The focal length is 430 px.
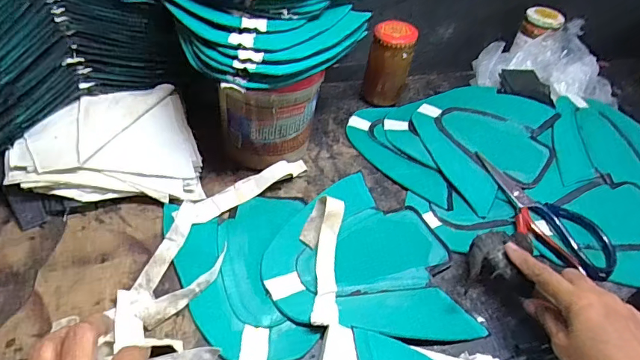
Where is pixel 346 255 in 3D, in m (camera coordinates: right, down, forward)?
(0.027, 0.076, 0.438)

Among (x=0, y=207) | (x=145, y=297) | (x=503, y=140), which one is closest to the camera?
(x=145, y=297)

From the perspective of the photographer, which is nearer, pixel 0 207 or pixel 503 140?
pixel 0 207

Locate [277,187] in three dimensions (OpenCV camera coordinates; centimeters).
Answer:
(-5.0, 0.9, 51.2)

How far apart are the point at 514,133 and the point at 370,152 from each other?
7.63 inches

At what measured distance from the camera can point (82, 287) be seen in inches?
15.43

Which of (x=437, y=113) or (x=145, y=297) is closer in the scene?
(x=145, y=297)

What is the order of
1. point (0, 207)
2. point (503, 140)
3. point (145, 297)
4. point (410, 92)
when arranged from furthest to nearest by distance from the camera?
point (410, 92)
point (503, 140)
point (0, 207)
point (145, 297)

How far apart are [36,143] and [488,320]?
48.0cm

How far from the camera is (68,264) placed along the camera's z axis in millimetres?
407

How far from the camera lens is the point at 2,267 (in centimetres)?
39.6

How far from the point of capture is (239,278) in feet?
1.357

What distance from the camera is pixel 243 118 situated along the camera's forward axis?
480 mm

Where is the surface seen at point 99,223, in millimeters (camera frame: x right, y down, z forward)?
(-225, 45, 444)

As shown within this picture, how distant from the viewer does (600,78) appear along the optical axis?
672 millimetres

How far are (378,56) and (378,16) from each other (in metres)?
0.114

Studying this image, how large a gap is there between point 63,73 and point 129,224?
0.562 feet

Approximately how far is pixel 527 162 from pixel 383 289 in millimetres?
279

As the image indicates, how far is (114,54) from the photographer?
476mm

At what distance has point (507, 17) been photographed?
761 mm

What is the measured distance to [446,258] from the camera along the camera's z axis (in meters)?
0.456

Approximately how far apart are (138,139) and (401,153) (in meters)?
0.320

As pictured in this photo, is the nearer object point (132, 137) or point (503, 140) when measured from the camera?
point (132, 137)
